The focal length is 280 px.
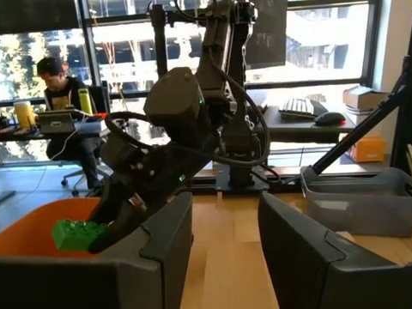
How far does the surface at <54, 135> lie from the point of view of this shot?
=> Seen from the camera, the surface at <54, 135> lies at a depth of 184cm.
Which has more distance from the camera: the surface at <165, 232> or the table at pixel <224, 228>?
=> Ranking the table at pixel <224, 228> and the surface at <165, 232> by depth, the farther comes out as the table at pixel <224, 228>.
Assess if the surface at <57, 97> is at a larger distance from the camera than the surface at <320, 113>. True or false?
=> true
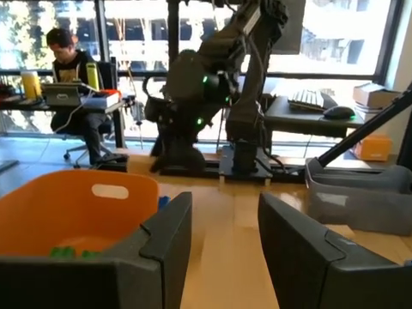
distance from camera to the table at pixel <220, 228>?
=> The depth of the table at pixel <220, 228> is 48cm.
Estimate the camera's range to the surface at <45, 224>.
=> From the viewpoint of this photo, the surface at <45, 224> is 40cm away.
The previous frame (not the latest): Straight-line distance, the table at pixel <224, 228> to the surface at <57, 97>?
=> The real-world distance between the table at pixel <224, 228> and the surface at <57, 97> is approximately 222cm.
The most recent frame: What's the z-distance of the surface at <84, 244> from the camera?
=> The estimated depth of the surface at <84, 244> from the camera is 43cm.
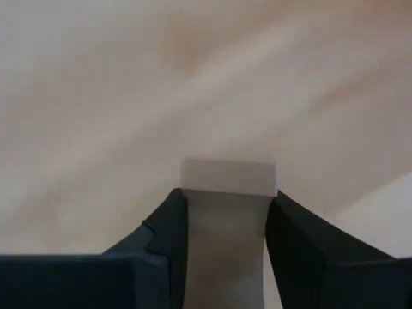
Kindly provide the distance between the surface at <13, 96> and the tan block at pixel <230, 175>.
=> The actual distance between the surface at <13, 96> and the tan block at pixel <230, 175> is close to 14cm.
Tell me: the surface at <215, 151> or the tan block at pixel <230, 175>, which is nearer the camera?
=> For the surface at <215, 151> versus the tan block at pixel <230, 175>, closer to the camera is the tan block at pixel <230, 175>.
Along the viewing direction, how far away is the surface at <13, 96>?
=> From the lens, the surface at <13, 96> is about 16cm away.
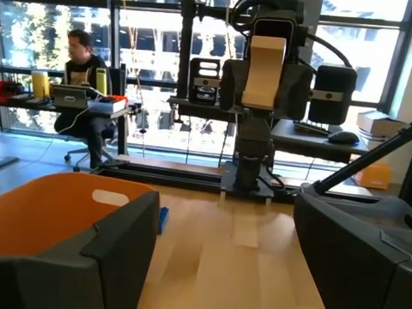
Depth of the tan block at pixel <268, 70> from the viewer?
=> The camera's distance to the tan block at pixel <268, 70> comes out to 29cm.
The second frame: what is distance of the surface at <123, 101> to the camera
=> The camera sees the surface at <123, 101> at a depth of 210cm.
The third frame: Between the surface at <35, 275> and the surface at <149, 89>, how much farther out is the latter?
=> The camera's distance to the surface at <149, 89> is greater than its distance to the surface at <35, 275> by 12cm.
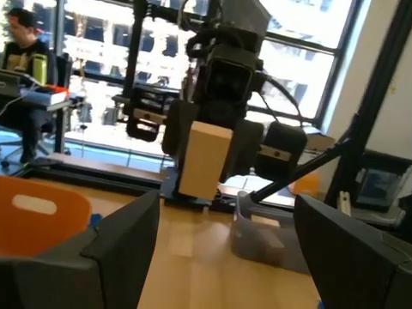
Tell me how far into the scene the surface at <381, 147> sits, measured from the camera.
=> The surface at <381, 147> appears at a camera distance of 299cm.
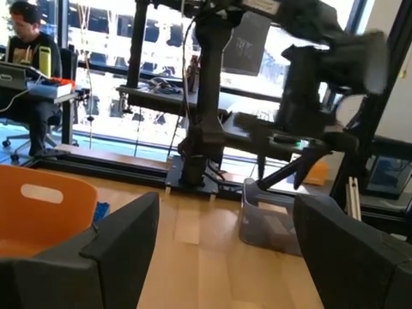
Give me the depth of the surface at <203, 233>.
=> By my estimate, the surface at <203, 233> is 51cm from the camera.
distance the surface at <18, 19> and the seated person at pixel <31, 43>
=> The Euclidean distance from the surface at <18, 19> to the seated person at pixel <31, 43> measures 16cm.
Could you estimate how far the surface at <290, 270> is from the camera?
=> The image puts the surface at <290, 270> at a depth of 47cm.
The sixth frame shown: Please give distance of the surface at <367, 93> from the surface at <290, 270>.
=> The surface at <290, 270> lies at a distance from the surface at <367, 93> of about 30cm.
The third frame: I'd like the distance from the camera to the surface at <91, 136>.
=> The depth of the surface at <91, 136> is 15cm.
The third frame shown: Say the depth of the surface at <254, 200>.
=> In camera coordinates, the surface at <254, 200> has a depth of 10cm.
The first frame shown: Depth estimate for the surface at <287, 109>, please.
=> The image puts the surface at <287, 109> at a depth of 115cm.
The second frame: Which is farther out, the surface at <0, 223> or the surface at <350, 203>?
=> Of the surface at <0, 223> and the surface at <350, 203>, the more remote from the camera is the surface at <350, 203>.
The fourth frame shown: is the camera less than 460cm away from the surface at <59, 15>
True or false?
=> true
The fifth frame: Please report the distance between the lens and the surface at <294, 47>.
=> Relative to the camera, the surface at <294, 47> sits at a depth of 318cm.
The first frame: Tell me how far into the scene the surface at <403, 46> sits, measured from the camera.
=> From where the picture was taken, the surface at <403, 46> is about 263cm away.
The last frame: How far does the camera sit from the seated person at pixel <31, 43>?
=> The depth of the seated person at pixel <31, 43> is 198cm.
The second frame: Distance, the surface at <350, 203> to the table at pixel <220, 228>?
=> Straight-line distance, the surface at <350, 203> to the table at pixel <220, 228>: 22cm.
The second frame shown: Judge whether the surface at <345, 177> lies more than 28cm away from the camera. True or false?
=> true
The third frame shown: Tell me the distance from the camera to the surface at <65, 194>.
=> The depth at the surface at <65, 194> is 15cm.
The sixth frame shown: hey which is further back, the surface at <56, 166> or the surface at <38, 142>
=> Comparing the surface at <56, 166> with the surface at <38, 142>, the object at greater depth is the surface at <38, 142>.
